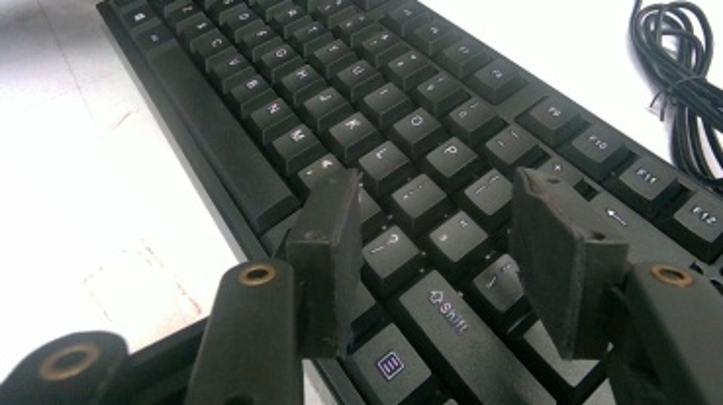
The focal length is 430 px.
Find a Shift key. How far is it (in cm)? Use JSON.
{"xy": [490, 380], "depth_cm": 10.6}
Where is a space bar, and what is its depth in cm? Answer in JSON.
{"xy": [265, 200], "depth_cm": 14.3}
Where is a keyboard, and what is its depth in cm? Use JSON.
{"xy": [312, 77], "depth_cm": 17.6}
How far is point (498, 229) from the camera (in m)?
0.132
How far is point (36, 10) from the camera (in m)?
0.258
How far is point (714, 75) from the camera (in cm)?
19.4
